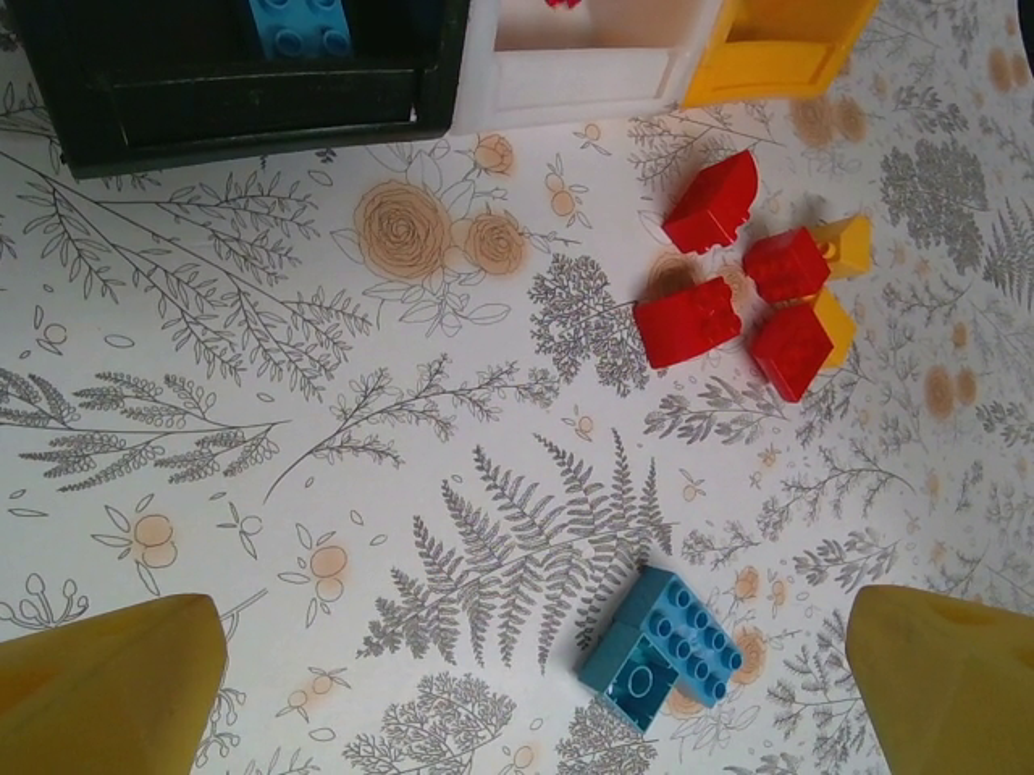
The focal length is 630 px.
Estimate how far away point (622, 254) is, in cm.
30.7
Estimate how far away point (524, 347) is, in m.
0.28
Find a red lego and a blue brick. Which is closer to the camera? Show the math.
Red lego: pixel (713, 210), depth ≈ 29.6 cm
Blue brick: pixel (296, 28), depth ≈ 21.1 cm
Depths: 21.1 < 29.6
Answer: blue brick
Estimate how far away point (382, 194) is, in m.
0.25
